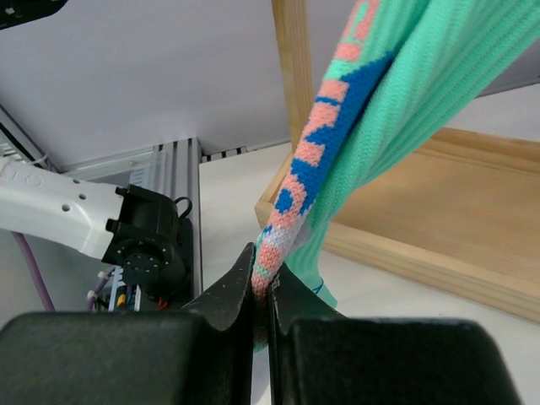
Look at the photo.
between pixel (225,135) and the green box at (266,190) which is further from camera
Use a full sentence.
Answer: I don't see the green box anywhere in the frame.
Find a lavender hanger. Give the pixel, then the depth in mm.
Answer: No lavender hanger in view, so I can't say.
distance from camera to pixel (477,99)? Use a full sentence.
Answer: Relative to the camera, pixel (477,99) sits at a depth of 589 millimetres.
